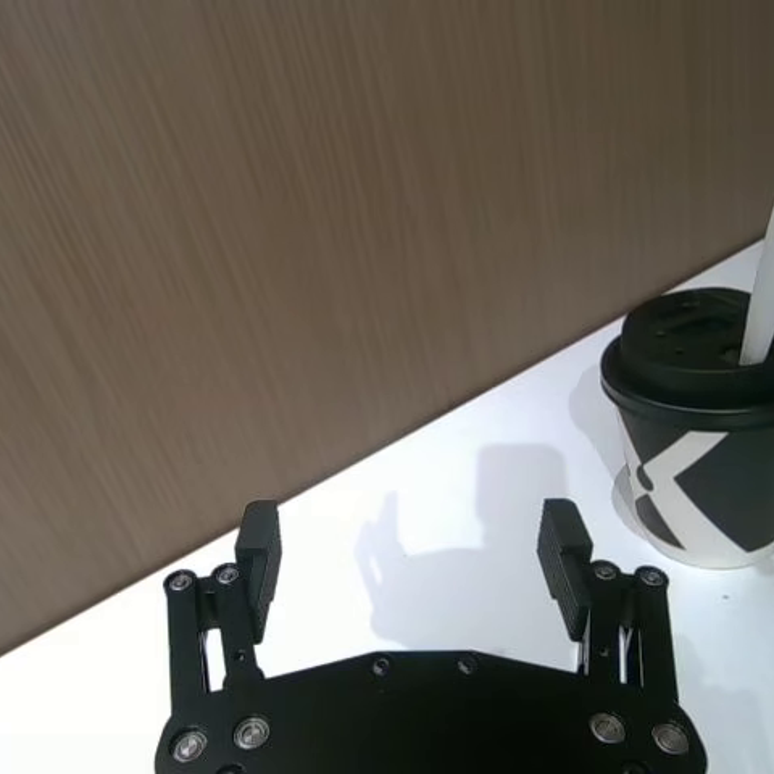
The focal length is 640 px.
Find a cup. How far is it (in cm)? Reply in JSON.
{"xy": [716, 431], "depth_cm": 24.0}
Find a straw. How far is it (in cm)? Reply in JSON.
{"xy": [763, 318], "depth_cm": 22.4}
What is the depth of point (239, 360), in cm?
36.5
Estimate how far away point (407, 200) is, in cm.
38.9
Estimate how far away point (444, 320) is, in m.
0.434
